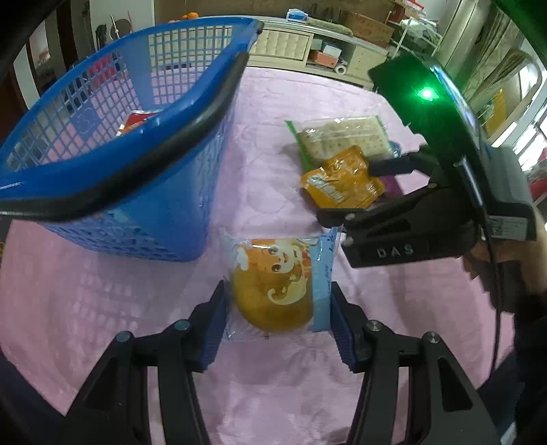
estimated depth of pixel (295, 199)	17.8 centimeters
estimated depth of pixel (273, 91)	26.2 centimeters
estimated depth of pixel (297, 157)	20.1 centimeters
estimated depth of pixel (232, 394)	10.5 centimeters
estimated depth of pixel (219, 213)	16.2 centimeters
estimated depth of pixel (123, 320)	11.2 centimeters
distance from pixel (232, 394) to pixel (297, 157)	21.2 centimeters
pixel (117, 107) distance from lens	16.0 centimeters
